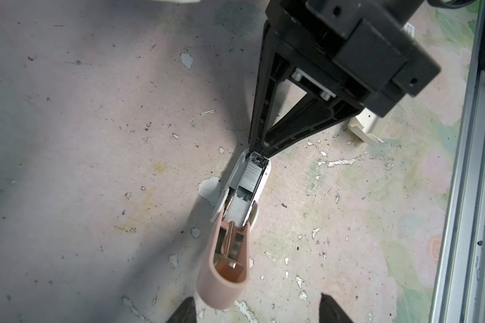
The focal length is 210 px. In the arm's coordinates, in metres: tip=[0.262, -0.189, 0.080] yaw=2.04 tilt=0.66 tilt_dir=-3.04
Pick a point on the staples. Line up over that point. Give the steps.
Staples: at (252, 173)
Where the gripper would land: (230, 267)
Gap right in the image ~ 0.015 m
Gap up in the image ~ 0.067 m
Image right, in the arm's axes = (cos(yaw), sin(yaw)) = (cos(2.04), sin(2.04)) = (-0.452, 0.892)
Image up, in the arm's axes = (-sin(yaw), cos(yaw)) = (-0.892, -0.452)
Move = gap right * image right + gap up * image up = 0.015 * (-0.452, 0.892) + 0.067 * (-0.892, -0.452) = (-0.067, -0.017) m
Goal = tip + move = (0.262, -0.189) + (-0.067, -0.017) = (0.195, -0.206) m
Distance to move = sqrt((-0.067)**2 + (-0.017)**2) = 0.069 m
Lined up before the move (within 0.02 m)? 0.069 >= 0.02, so no
